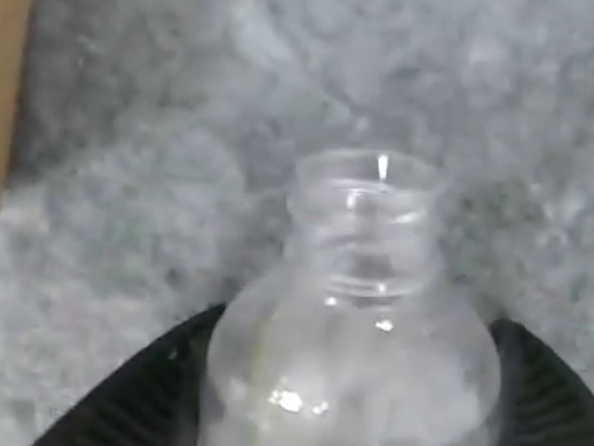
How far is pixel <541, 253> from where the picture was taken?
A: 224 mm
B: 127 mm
B
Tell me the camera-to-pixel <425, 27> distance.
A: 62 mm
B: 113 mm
B
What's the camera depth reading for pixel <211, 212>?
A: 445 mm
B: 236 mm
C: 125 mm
C
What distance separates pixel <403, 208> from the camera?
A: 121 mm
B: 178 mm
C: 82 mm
A
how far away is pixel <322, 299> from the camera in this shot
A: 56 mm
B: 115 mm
B
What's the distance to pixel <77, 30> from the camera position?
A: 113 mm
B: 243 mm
A
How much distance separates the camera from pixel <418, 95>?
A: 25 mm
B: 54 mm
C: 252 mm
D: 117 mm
D
